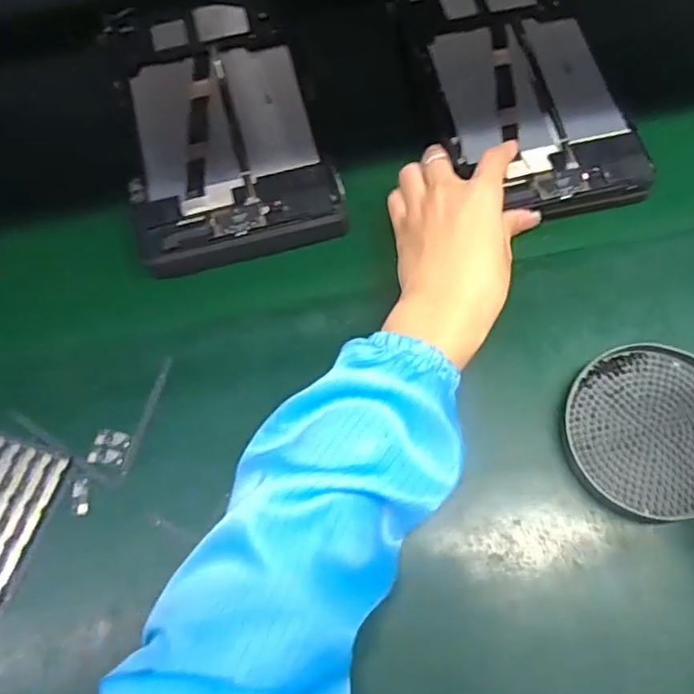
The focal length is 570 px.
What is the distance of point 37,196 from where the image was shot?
3.617 feet

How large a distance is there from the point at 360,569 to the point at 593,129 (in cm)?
37.3

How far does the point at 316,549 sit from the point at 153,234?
0.942 ft

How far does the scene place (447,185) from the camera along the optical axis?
39.0 centimetres

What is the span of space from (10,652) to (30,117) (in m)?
1.013

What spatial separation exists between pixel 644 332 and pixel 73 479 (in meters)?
0.407

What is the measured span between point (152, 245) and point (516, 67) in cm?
32.5

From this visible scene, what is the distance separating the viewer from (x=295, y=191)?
44.3 centimetres

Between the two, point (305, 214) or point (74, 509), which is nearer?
point (74, 509)

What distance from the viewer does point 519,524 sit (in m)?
0.350

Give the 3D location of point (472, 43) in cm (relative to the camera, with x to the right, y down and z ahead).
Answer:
(11.0, -25.5, 49.0)

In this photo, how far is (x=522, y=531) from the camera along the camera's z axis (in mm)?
348

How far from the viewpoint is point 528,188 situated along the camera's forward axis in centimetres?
42.5

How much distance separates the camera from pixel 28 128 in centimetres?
109.6

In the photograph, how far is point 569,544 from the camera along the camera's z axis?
13.42 inches

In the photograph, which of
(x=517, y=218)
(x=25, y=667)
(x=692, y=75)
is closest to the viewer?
(x=25, y=667)

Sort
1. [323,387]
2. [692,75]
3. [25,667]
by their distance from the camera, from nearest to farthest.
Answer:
[323,387] → [25,667] → [692,75]

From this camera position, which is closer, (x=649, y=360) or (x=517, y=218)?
(x=649, y=360)

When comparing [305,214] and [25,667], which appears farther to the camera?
[305,214]

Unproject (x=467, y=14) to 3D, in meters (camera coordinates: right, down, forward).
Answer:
(0.108, -0.287, 0.504)

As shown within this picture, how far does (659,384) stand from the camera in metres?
0.364

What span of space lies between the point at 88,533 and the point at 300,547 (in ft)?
0.653

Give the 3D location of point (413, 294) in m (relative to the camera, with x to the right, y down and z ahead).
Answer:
(0.043, -0.032, 0.352)
